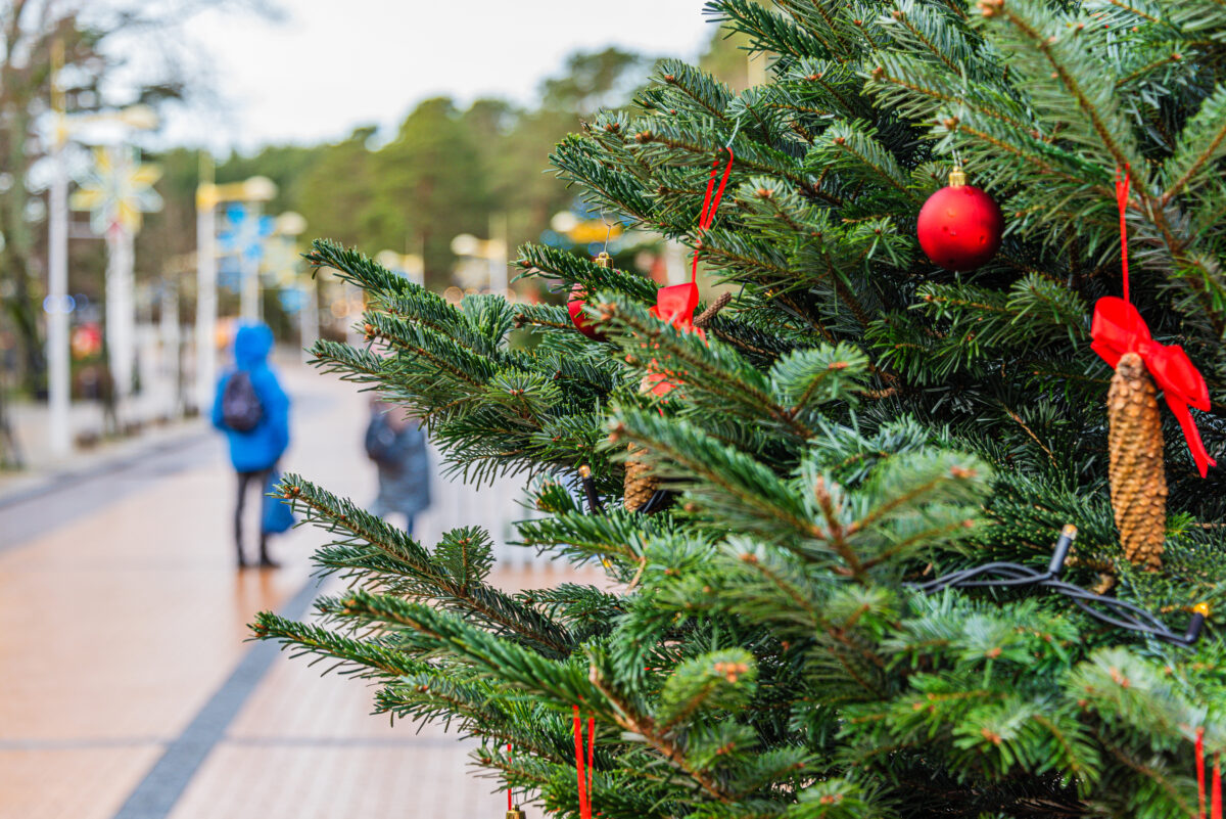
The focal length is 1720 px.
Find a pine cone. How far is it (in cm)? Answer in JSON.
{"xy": [1136, 461], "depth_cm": 105.8}
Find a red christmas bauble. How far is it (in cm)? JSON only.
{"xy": [960, 227], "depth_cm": 111.3}
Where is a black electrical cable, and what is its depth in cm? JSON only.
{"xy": [1074, 593], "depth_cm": 104.3}
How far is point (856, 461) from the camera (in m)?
1.08
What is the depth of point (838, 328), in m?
1.26
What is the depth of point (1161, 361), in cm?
107.4
